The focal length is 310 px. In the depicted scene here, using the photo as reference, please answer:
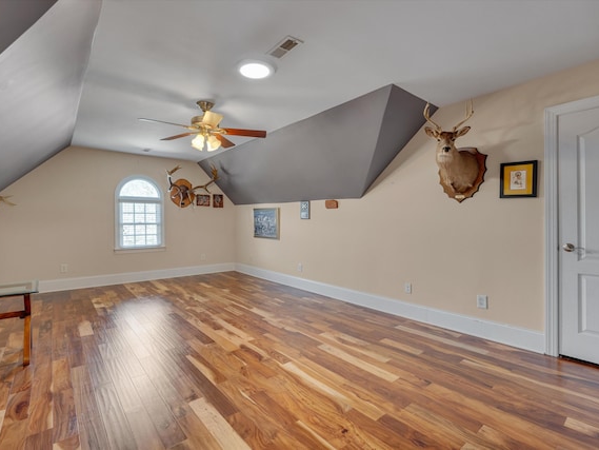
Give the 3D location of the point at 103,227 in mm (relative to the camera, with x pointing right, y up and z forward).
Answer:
(-3715, -42, 5730)

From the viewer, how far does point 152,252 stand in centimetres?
627

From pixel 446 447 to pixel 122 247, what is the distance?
6081 mm

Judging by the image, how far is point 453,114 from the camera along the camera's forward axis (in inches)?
135

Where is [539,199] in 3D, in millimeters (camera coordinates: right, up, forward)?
(2215, 233, 2906)

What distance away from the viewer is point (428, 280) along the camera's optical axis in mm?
3689

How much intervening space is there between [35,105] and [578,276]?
494 centimetres

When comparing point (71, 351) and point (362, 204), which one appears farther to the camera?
point (362, 204)

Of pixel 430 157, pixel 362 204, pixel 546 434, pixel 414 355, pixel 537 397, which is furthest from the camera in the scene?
pixel 362 204

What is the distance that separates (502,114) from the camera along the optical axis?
3.09 metres

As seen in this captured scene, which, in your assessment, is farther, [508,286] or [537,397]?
[508,286]

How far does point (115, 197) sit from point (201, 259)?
2163 mm

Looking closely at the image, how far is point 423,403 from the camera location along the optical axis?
2115 millimetres

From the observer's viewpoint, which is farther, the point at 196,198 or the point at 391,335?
the point at 196,198

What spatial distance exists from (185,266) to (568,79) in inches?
260

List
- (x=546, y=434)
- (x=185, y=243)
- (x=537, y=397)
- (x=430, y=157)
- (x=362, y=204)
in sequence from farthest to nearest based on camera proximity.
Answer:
(x=185, y=243) > (x=362, y=204) > (x=430, y=157) > (x=537, y=397) > (x=546, y=434)

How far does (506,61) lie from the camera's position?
8.36 feet

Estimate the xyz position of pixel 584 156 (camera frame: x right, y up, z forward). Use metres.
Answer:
(2.43, 0.58, 2.69)

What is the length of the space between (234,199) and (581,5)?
6.32 metres

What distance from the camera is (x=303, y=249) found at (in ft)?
18.1

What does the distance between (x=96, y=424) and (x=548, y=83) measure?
14.4 feet

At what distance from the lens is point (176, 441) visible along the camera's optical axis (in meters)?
1.72

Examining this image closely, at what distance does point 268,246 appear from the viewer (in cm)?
635
